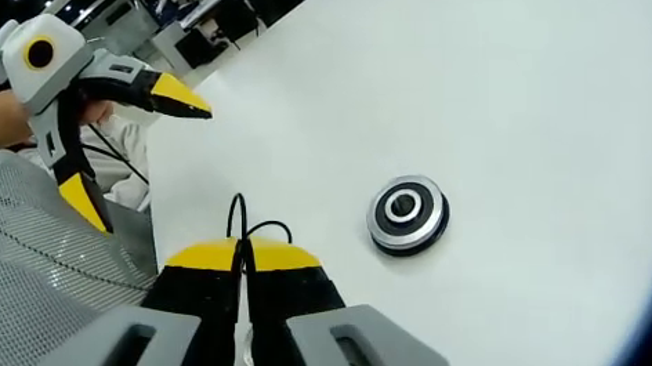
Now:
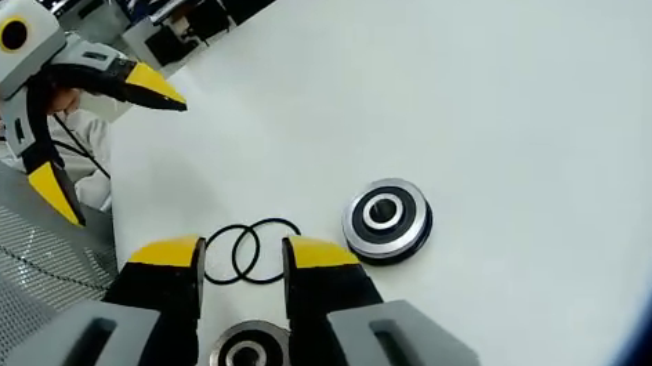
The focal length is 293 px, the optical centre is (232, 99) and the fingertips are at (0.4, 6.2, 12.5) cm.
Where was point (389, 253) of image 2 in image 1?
[407, 245]
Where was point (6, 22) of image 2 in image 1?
[32, 42]
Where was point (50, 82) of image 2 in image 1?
[81, 94]
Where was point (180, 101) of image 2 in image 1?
[205, 109]
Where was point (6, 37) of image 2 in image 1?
[32, 56]
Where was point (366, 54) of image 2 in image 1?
[388, 56]
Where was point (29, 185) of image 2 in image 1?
[60, 196]
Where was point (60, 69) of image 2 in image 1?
[88, 83]
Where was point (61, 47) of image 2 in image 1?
[88, 62]
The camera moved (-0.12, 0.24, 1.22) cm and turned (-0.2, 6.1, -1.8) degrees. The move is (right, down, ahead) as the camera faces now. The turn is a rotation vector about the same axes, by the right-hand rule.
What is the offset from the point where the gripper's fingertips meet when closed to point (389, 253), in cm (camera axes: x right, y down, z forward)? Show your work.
Same point in image 1: (407, 245)
Lens distortion: too large to triangulate
Depth by eye ≈ 9.8 cm
Right of the camera ≈ 6.6 cm
Down from the camera ≈ 6.5 cm
Offset = (right, down, depth) - fingertips = (6.6, 6.5, 9.8) - (0.4, 6.2, 12.5) = (6.2, 0.3, -2.7) cm
If I closed now, would that point be between the fingertips? no
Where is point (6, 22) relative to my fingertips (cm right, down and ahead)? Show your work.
Same point in image 1: (32, 42)
Lens distortion: too large to triangulate
Depth by eye ≈ 16.2 cm
Right of the camera ≈ -16.6 cm
Down from the camera ≈ -5.6 cm
Offset = (right, down, depth) - fingertips = (-16.6, -5.6, 16.2) - (0.4, 6.2, 12.5) = (-17.0, -11.8, 3.7) cm
If I closed now, would that point be between the fingertips? no
